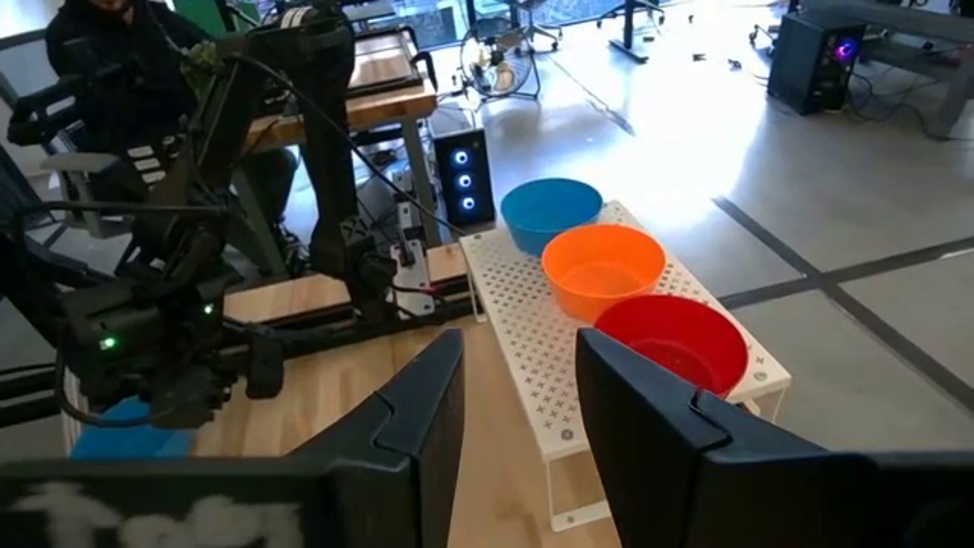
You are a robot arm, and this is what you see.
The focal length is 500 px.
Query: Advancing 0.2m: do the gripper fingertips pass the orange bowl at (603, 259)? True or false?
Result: False.
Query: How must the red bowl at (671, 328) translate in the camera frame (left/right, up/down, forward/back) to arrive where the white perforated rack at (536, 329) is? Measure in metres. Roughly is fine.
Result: 0.11 to the left, 0.01 down, 0.05 forward
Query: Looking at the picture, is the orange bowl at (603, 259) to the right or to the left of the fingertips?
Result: right
